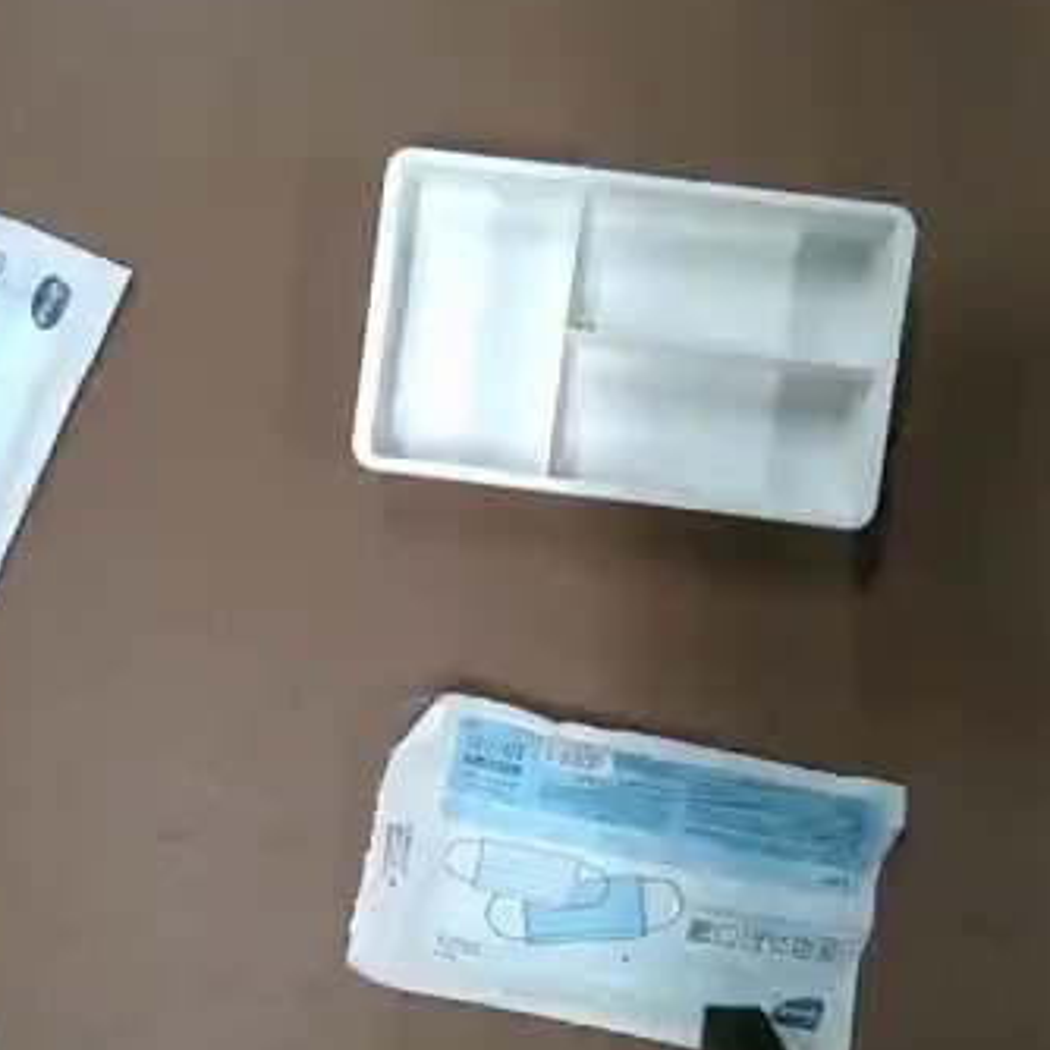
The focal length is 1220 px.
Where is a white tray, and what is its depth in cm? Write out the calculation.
Location: (602, 334)
Edges: (373, 305), (893, 370)
Apparent span = √((893 − 373)² + (370 − 305)²) = 524 px
True span ≈ 23.5 cm
Distance = focal length × true span ÷ apparent span = 1220 × 23.5 ÷ 524 = 54.7 cm
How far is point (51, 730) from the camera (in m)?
0.591
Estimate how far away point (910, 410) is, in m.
0.569
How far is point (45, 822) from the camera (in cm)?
59.4
